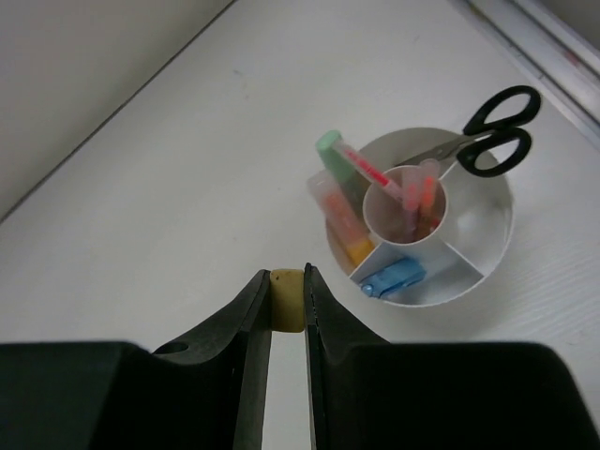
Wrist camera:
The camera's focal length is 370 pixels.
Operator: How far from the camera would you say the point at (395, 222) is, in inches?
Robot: 11.7
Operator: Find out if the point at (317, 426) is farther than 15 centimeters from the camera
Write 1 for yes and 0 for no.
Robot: 0
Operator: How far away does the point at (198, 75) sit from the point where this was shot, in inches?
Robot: 22.6
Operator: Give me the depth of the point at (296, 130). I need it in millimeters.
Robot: 472
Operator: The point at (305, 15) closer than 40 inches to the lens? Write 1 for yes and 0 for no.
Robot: 1
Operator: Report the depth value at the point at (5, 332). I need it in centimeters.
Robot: 65.8
